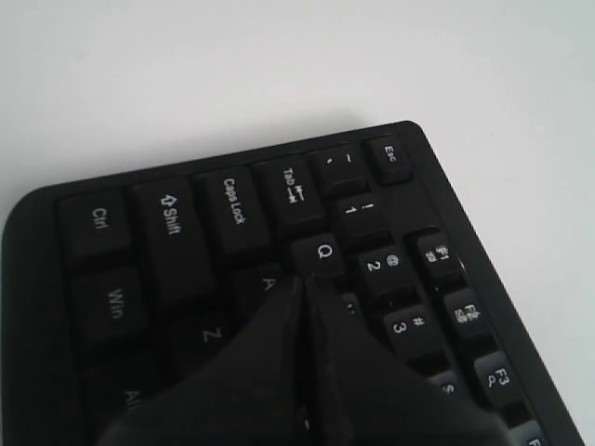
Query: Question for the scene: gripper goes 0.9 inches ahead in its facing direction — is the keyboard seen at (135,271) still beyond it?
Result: no
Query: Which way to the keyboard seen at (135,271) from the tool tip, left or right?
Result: left
